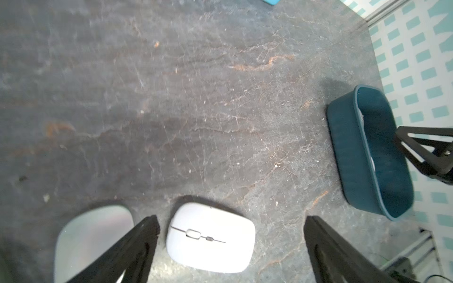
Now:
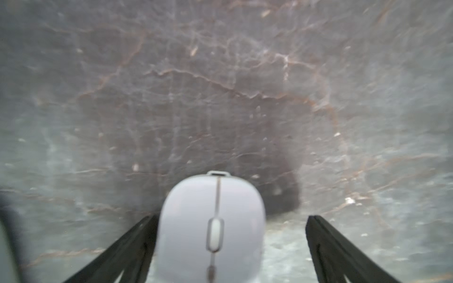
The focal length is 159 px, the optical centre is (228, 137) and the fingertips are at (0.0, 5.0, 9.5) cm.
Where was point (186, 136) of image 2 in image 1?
[208, 152]
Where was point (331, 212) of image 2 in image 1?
[271, 172]
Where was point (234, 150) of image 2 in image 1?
[227, 154]
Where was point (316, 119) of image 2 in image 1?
[252, 135]
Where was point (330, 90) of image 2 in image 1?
[253, 125]
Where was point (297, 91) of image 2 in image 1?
[243, 127]
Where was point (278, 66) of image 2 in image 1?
[234, 120]
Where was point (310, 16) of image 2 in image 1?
[239, 103]
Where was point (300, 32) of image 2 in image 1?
[237, 108]
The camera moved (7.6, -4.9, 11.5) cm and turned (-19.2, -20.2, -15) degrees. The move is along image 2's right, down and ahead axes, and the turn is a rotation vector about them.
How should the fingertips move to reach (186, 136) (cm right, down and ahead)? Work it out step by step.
Match in image 1: (208, 152)
Lens distortion: small
Corrected for the turn = (208, 152) rotated by (19.2, 20.2, 15) degrees = (269, 99)
Shift in x = 269 - 186 = 83 px
Pixels from centre = 269 - 228 = 41 px
Depth = (focal length * move right - pixels from centre * move ahead) / shift = (159 * 7.6 - 41 * 11.5) / 83 = (1208.4 - 471.5) / 83 = 736.9 / 83 = 8.9 cm
Right of the camera = (x - centre x) * depth / focal length = (186 - 228) * 8.9 / 159 = -2.4 cm
Down from the camera = (y - centre y) * depth / focal length = (136 - 137) * 8.9 / 159 = -0.1 cm
From the fingertips = (right, down, depth) - fingertips = (-2.4, -0.1, 8.9) - (0.0, 5.0, 9.5) = (-2.4, -5.1, -0.6) cm
Between the fingers? no
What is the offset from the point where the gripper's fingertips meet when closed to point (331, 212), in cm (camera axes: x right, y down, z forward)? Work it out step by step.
Match in image 1: (271, 172)
Lens distortion: small
Corrected for the turn = (271, 172) rotated by (19.2, 20.2, 15) degrees = (332, 139)
Shift in y = 139 - 212 = -73 px
Pixels from centre = 139 - 137 = 2 px
Depth = (focal length * move down - pixels from centre * move ahead) / shift = (159 * (-4.9) - 2 * 11.5) / (-73) = (-779.1 - 23) / (-73) = -802.1 / (-73) = 11.0 cm
Right of the camera: about 7.2 cm
Down from the camera: about 4.9 cm
From the fingertips = (right, down, depth) - fingertips = (7.2, 4.9, 11.0) - (0.0, 5.0, 9.5) = (7.2, -0.1, 1.5) cm
Between the fingers? no
